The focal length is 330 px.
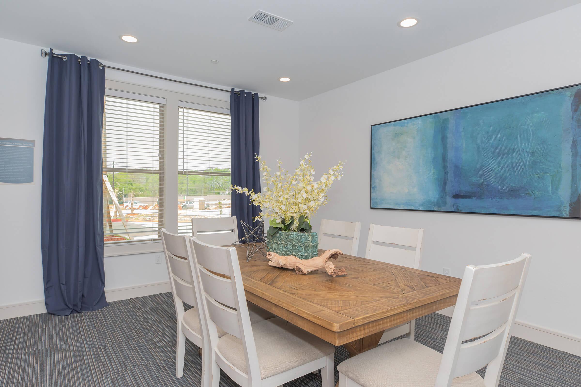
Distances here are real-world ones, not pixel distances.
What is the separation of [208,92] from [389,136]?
94.6 inches

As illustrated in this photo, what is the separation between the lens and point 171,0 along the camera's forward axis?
250cm

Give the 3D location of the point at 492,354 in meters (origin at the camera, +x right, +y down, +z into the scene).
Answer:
(0.75, 0.60, 1.24)

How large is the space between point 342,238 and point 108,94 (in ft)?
9.92

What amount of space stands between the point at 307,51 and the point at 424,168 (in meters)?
1.70

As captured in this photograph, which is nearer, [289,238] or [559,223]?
[289,238]

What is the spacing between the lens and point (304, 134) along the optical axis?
5172 millimetres

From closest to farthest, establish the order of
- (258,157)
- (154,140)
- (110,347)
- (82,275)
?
(258,157) < (110,347) < (82,275) < (154,140)

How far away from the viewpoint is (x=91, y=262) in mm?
3484

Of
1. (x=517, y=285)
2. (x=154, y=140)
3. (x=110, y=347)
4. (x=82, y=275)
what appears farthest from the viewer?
(x=154, y=140)

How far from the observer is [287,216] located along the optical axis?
2041 mm

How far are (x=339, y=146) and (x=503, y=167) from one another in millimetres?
2071

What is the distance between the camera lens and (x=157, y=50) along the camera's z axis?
339 cm

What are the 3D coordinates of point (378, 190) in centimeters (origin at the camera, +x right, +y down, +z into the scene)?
(104, -4, 399)

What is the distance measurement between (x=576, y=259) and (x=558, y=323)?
53cm

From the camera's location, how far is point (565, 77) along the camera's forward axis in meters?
2.57

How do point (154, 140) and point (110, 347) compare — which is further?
point (154, 140)

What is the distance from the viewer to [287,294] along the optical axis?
1.47m

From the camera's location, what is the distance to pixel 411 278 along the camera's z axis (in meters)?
1.79

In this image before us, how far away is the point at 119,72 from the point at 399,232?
3.48 m

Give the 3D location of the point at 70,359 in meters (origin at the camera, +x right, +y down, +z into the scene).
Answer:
(-1.59, 1.20, 2.41)

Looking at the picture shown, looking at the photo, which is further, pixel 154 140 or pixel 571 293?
pixel 154 140

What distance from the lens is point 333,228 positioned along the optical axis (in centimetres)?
280
